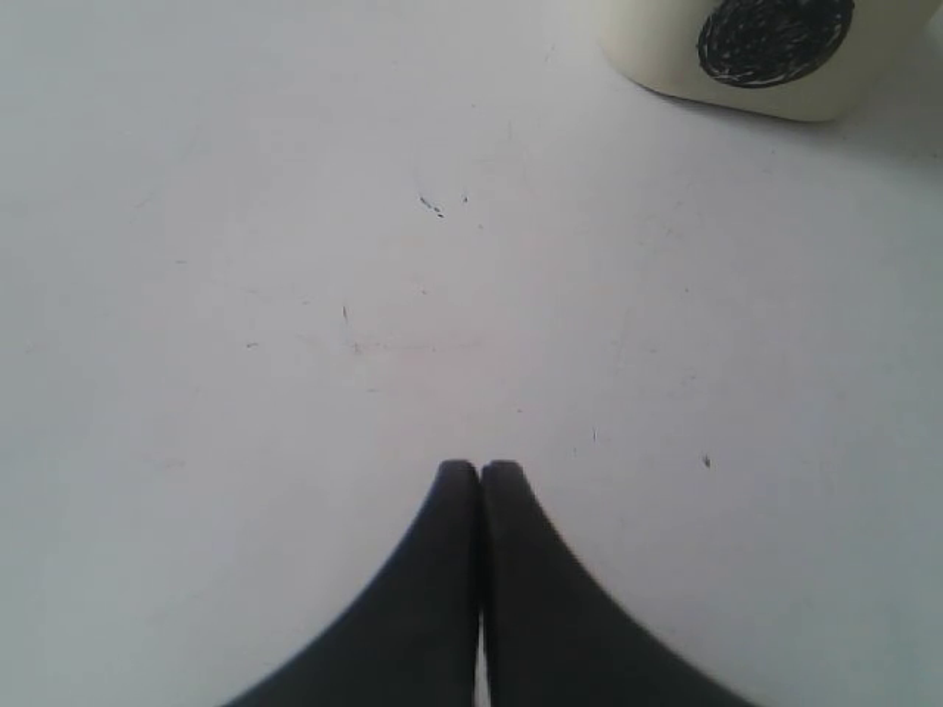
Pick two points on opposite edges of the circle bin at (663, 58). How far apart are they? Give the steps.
Actual size ≈ 16.4 cm
Opposite edges: (610, 61), (893, 61)
Apparent size = 893 - 610 = 283 px
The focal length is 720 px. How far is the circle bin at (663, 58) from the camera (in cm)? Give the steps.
Distance from the camera = focal length × actual size / apparent size = 720 × 16.4 / 283 = 41.7 cm
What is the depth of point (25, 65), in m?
0.35
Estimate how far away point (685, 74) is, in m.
0.42
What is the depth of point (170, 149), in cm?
33.7
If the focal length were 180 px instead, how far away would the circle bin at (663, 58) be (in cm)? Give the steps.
Distance from the camera = focal length × actual size / apparent size = 180 × 16.4 / 283 = 10.4 cm
